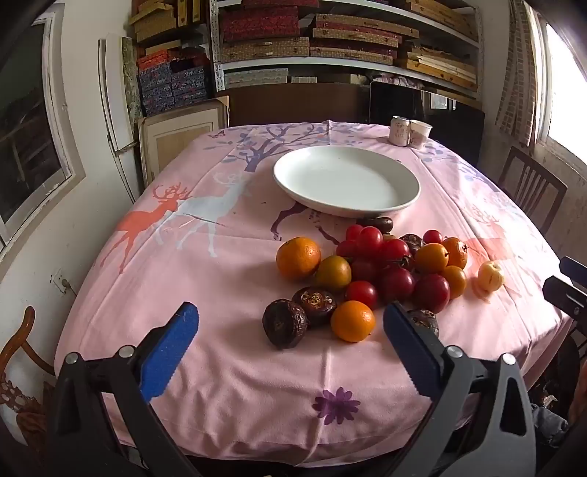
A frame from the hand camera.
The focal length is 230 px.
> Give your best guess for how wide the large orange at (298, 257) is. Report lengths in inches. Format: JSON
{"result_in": 1.8}
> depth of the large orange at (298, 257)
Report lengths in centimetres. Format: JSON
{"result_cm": 22.1}
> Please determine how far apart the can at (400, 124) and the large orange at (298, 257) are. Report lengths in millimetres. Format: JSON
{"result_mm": 601}
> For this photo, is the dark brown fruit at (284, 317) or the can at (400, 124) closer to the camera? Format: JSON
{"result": "dark brown fruit"}
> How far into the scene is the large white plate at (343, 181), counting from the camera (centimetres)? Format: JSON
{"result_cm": 40.1}
